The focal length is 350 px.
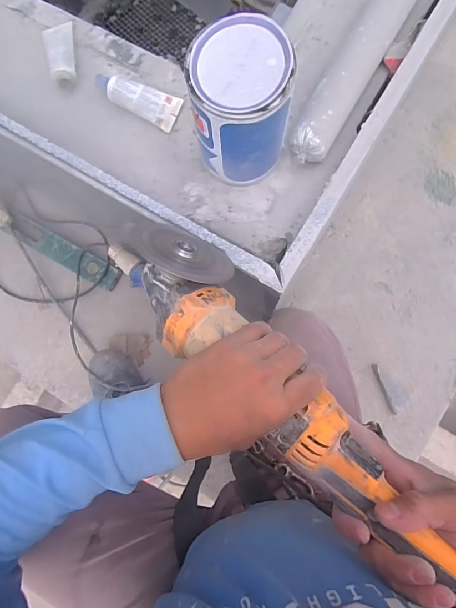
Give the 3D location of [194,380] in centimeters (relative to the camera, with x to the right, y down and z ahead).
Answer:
(-2.5, 5.8, 26.0)

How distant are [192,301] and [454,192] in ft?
2.64

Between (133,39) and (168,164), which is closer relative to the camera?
(168,164)

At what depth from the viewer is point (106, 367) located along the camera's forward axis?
74.4 cm

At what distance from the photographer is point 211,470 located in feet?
2.50

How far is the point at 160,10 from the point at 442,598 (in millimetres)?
2308

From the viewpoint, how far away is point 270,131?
35.8 centimetres

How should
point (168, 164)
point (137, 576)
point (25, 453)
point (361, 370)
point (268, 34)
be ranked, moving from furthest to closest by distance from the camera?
point (361, 370), point (168, 164), point (137, 576), point (268, 34), point (25, 453)

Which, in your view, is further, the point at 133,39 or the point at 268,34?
the point at 133,39

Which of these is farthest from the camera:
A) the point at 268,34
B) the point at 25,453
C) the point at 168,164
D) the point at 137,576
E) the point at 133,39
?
the point at 133,39

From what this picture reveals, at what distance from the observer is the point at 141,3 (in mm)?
1794

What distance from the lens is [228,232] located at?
431mm

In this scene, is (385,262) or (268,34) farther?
(385,262)

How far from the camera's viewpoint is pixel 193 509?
42.9cm

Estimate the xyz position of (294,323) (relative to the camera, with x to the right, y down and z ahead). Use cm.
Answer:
(11.4, 3.5, 59.7)

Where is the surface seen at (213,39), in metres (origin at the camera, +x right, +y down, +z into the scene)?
(-0.013, -0.242, 0.327)

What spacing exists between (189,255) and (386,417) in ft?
2.12

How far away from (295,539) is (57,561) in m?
0.24

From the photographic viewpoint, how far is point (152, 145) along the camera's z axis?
46.0cm

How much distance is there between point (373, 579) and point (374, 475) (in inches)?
3.02

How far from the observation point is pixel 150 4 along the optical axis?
1.79 metres

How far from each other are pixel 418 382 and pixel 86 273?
806 mm

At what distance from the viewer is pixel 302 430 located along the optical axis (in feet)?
0.85
